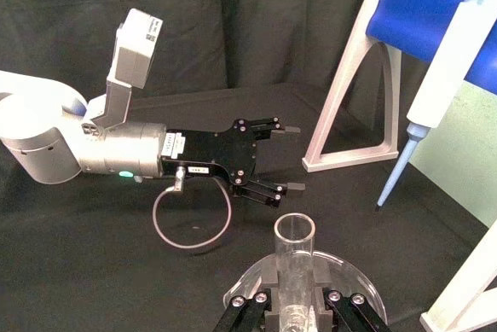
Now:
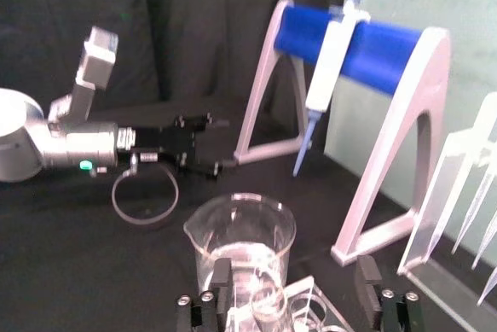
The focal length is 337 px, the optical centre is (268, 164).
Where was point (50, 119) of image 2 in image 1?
[84, 121]
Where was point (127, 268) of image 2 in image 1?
[162, 302]
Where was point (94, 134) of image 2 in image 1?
[136, 138]
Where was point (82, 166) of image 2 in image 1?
[122, 175]
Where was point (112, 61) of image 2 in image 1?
[149, 54]
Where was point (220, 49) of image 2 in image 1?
[297, 30]
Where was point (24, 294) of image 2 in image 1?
[48, 319]
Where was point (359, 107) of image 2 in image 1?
[460, 106]
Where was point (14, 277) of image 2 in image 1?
[43, 295]
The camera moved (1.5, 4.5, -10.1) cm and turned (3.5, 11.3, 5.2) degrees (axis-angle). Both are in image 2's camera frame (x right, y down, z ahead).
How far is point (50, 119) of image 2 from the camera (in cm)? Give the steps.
Match in image 1: (84, 121)
Lens distortion: small
With the camera's turn undone = (84, 121) rotated by (-3.5, -11.3, -5.2) degrees = (-16, 160)
Parallax in x = -16 - 50 = -66 px
Pixels from centre = -16 - 268 = -284 px
Depth = (focal length * move right - pixels from centre * move ahead) / parallax = (337 * 1.5 - (-284) * (-10.1)) / (-66) = (505.5 - 2868.4) / (-66) = -2362.9 / (-66) = 35.8 cm
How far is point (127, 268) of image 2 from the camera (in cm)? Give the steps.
Match in image 1: (162, 302)
Lens distortion: small
With the camera's turn undone = (162, 302) rotated by (-3.5, -11.3, -5.2) degrees = (95, 353)
Parallax in y = 353 - 268 = 85 px
Pixels from centre = 353 - 164 = 189 px
Depth = (focal length * move down - pixels from centre * move ahead) / parallax = (337 * 4.5 - 189 * (-10.1)) / 85 = (1516.5 - (-1908.9)) / 85 = 3425.4 / 85 = 40.3 cm
